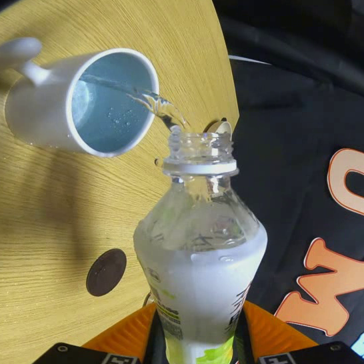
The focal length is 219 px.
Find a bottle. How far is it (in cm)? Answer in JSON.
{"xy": [198, 263], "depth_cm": 7.5}
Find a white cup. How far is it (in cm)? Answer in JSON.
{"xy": [82, 102], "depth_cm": 15.2}
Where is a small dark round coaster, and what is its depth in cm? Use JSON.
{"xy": [105, 272], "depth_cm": 35.2}
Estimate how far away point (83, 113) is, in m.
0.158
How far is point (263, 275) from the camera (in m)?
0.643
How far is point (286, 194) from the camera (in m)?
0.692
